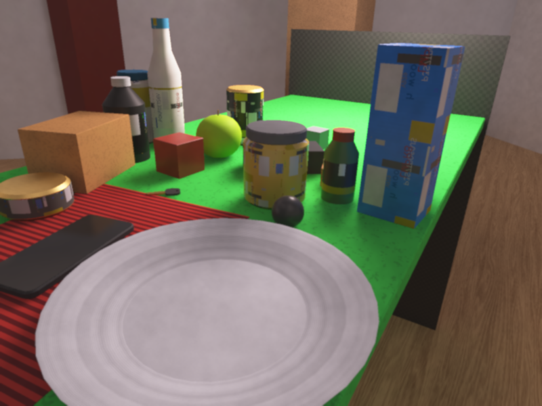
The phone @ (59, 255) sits 39.5 cm from the camera.
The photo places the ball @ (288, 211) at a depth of 45.4 cm.
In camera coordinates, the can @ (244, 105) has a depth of 76.0 cm.
